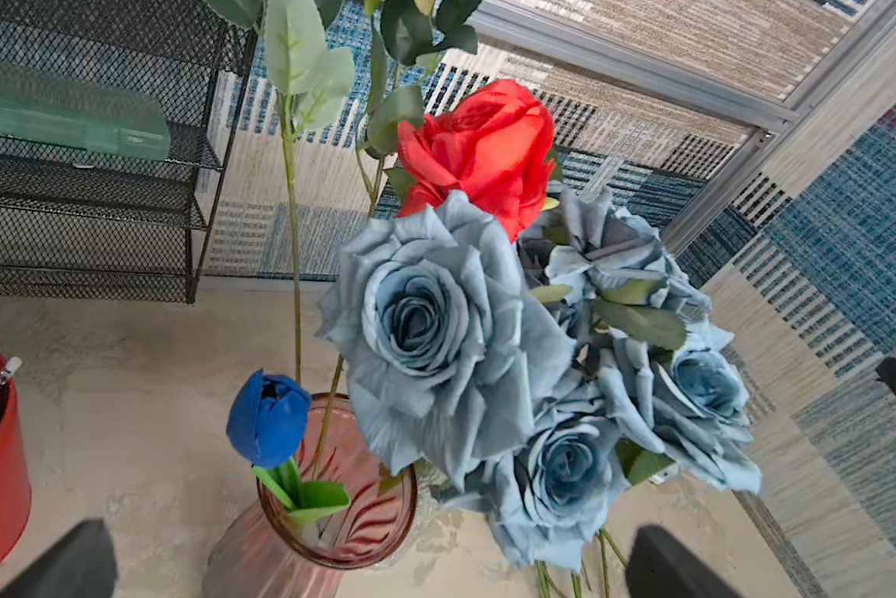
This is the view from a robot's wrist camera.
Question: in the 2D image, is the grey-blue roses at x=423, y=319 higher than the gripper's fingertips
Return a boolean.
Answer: True.

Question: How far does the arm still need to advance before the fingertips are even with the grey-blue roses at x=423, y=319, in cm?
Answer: Estimated 9.4 centimeters.

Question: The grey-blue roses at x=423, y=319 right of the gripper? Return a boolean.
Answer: true

